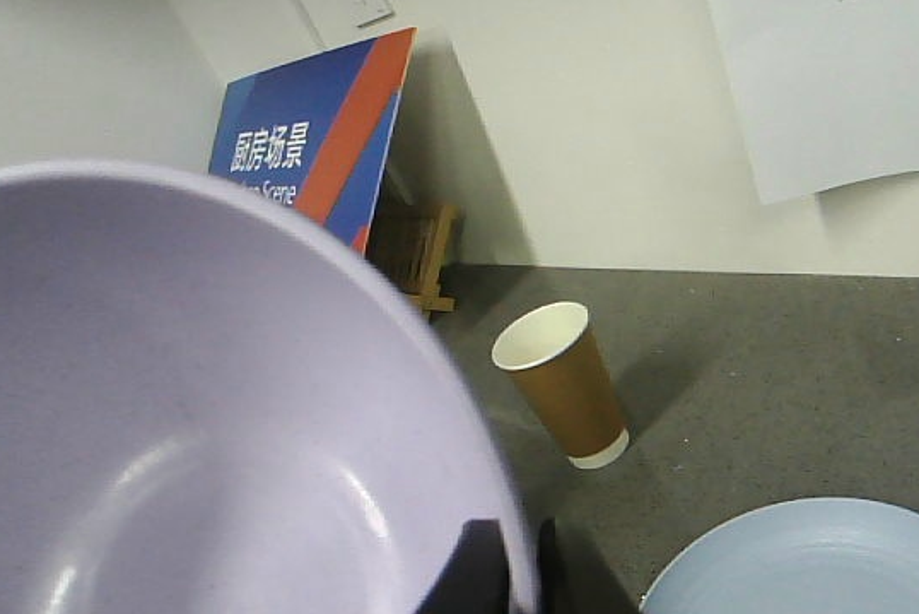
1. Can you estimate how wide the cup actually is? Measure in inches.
2.8
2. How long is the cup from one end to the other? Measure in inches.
5.7
